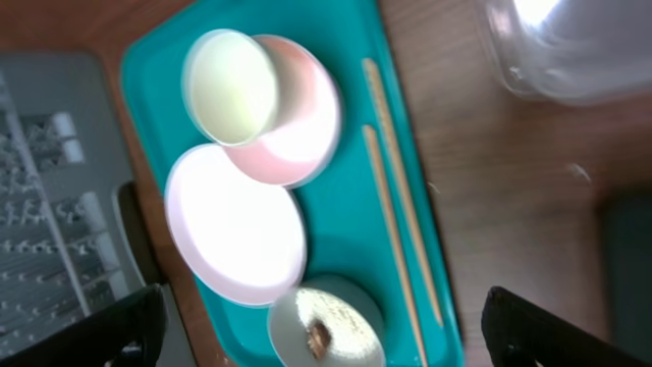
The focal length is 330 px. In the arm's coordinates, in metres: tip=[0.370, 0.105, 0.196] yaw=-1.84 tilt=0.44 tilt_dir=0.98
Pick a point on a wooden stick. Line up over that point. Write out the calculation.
Wooden stick: at (370, 65)
Spot straight below the gripper: (425, 159)
Error right in the picture ≈ -0.047 m
Error up in the picture ≈ 0.074 m
Picture right, in the arm's axes = (cos(yaw), sin(yaw)) = (cos(-1.84), sin(-1.84)) = (-0.266, -0.964)
Picture up, in the arm's axes = (-sin(yaw), cos(yaw)) = (0.964, -0.266)
Move = error right * picture right + error up * picture up = -0.047 * (-0.266, -0.964) + 0.074 * (0.964, -0.266) = (0.084, 0.026) m
Target = tip + move = (0.370, 0.105) + (0.084, 0.026) = (0.454, 0.131) m
Length of the move = sqrt(0.084^2 + 0.026^2) = 0.088 m
Lined up before moving (within 0.02 m)? 0.088 >= 0.02, so no
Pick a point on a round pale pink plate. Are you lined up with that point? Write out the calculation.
Round pale pink plate: at (283, 159)
Spot straight below the gripper: (425, 159)
Error right in the picture ≈ -0.122 m
Error up in the picture ≈ -0.008 m
Picture right, in the arm's axes = (cos(yaw), sin(yaw)) = (cos(-1.84), sin(-1.84)) = (-0.266, -0.964)
Picture up, in the arm's axes = (-sin(yaw), cos(yaw)) = (0.964, -0.266)
Move = error right * picture right + error up * picture up = -0.122 * (-0.266, -0.964) + (-0.008) * (0.964, -0.266) = (0.025, 0.120) m
Target = tip + move = (0.370, 0.105) + (0.025, 0.120) = (0.395, 0.225) m
Length of the move = sqrt(0.025^2 + 0.120^2) = 0.123 m
Lined up (within 0.02 m)? 0.123 >= 0.02, so no
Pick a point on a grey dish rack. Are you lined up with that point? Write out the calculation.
Grey dish rack: at (73, 268)
Spot straight below the gripper: (425, 159)
Error right in the picture ≈ -0.361 m
Error up in the picture ≈ -0.144 m
Picture right, in the arm's axes = (cos(yaw), sin(yaw)) = (cos(-1.84), sin(-1.84)) = (-0.266, -0.964)
Picture up, in the arm's axes = (-sin(yaw), cos(yaw)) = (0.964, -0.266)
Move = error right * picture right + error up * picture up = -0.361 * (-0.266, -0.964) + (-0.144) * (0.964, -0.266) = (-0.043, 0.386) m
Target = tip + move = (0.370, 0.105) + (-0.043, 0.386) = (0.327, 0.491) m
Length of the move = sqrt((-0.043)^2 + 0.386^2) = 0.388 m
Lined up (within 0.02 m)? 0.388 >= 0.02, so no
